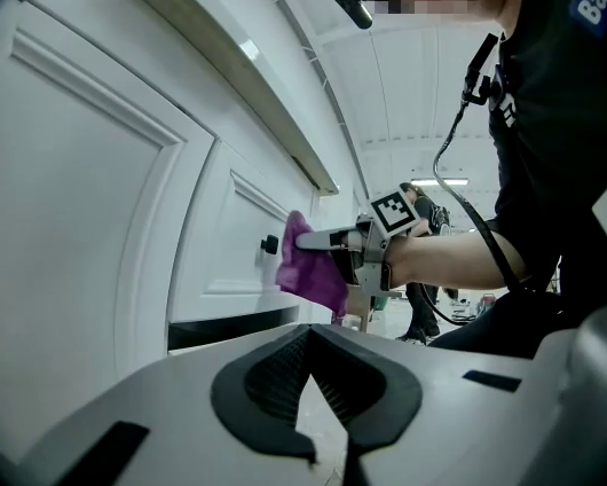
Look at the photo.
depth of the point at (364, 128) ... 250 centimeters
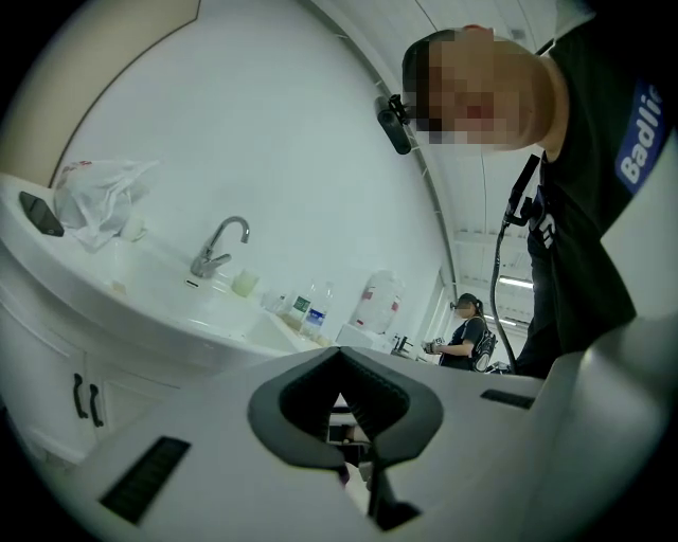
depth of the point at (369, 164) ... 107 centimeters
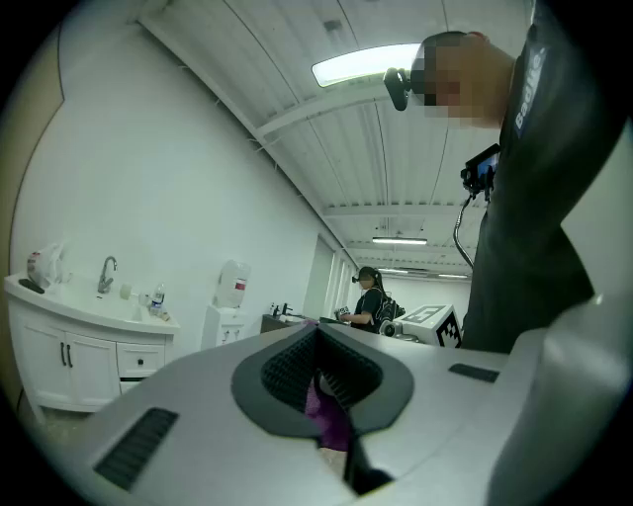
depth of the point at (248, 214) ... 168 centimeters
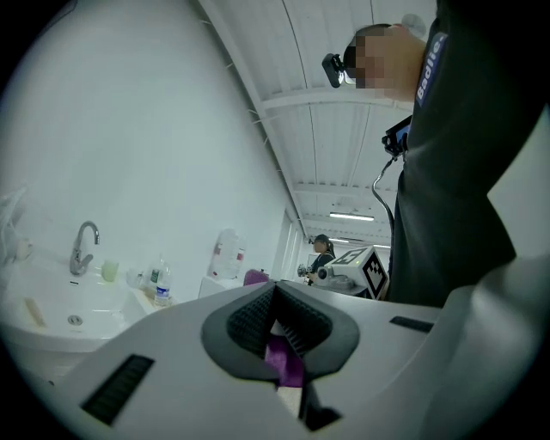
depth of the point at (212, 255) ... 116 centimeters
